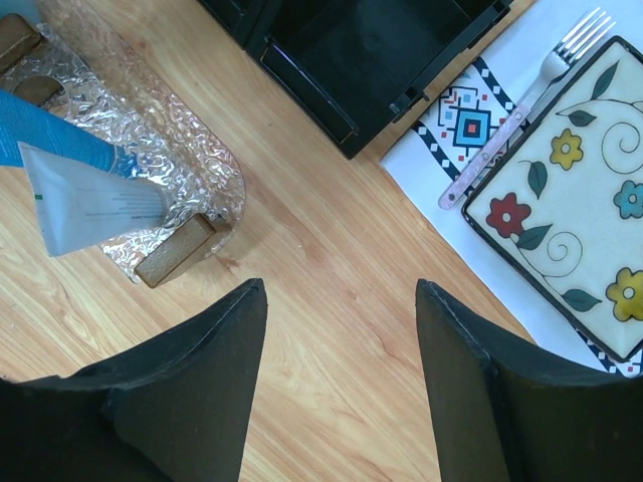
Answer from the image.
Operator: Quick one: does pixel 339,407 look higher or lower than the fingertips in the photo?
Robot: Lower.
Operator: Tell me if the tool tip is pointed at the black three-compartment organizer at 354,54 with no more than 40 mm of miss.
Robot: No.
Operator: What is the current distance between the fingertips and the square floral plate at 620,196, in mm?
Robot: 357 mm.
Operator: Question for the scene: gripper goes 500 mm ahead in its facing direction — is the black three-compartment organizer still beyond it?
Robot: No.
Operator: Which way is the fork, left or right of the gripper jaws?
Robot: Right.
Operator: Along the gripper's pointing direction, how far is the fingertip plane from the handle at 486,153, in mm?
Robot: 218 mm.
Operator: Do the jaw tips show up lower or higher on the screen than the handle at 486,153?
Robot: Lower.
